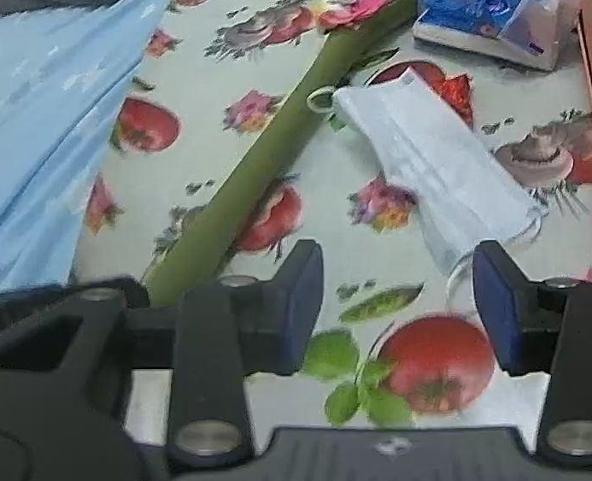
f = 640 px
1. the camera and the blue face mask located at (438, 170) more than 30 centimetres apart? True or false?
true
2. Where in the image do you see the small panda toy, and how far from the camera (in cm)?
no small panda toy visible
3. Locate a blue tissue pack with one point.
(498, 12)
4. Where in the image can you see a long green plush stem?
(272, 170)
